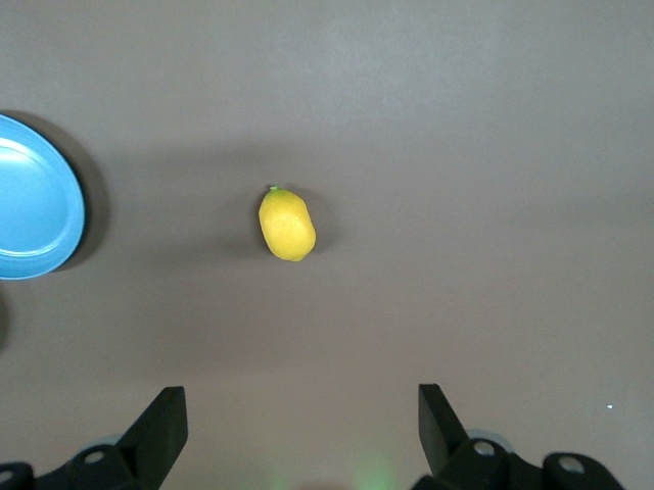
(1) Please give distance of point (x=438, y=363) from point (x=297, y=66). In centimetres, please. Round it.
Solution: 45
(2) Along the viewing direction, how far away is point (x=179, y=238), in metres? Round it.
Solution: 0.50
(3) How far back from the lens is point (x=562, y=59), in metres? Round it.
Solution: 0.45
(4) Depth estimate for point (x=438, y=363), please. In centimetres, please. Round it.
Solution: 59
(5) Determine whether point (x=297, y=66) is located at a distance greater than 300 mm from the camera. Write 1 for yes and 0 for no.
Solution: 1
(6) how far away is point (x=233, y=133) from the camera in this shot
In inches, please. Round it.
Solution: 18
